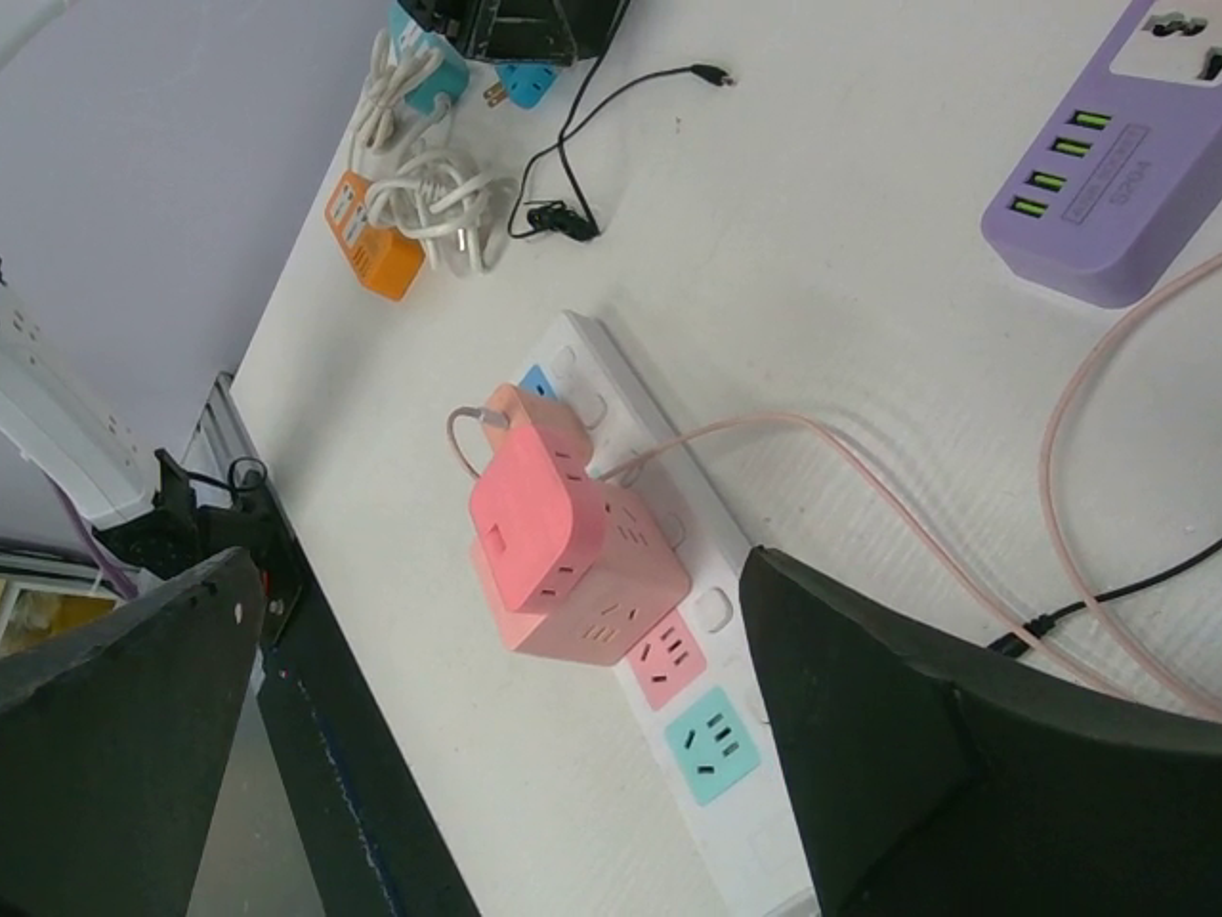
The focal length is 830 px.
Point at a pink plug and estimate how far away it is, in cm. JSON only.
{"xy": [579, 568], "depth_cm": 29.7}
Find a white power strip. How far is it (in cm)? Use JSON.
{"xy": [743, 826], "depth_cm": 29.6}
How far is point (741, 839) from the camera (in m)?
0.296
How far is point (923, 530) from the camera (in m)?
0.289
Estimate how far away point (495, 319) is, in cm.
54.6
